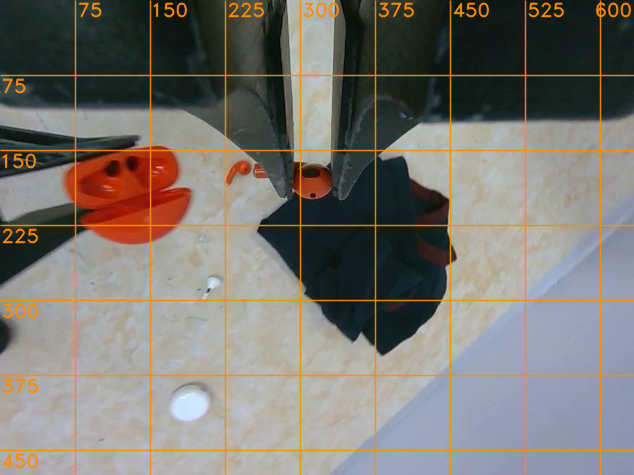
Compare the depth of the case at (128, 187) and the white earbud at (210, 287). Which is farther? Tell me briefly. The white earbud is deeper.
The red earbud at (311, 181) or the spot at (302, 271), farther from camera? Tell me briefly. The spot at (302, 271) is farther.
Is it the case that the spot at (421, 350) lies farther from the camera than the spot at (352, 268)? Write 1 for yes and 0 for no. 1
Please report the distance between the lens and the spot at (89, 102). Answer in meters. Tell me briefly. I'd say 0.033 metres.
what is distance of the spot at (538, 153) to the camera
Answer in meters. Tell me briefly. Its depth is about 0.518 metres.
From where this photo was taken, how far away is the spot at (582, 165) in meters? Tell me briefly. 0.551 metres from the camera.
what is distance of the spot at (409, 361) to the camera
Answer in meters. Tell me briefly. Its depth is about 0.592 metres.
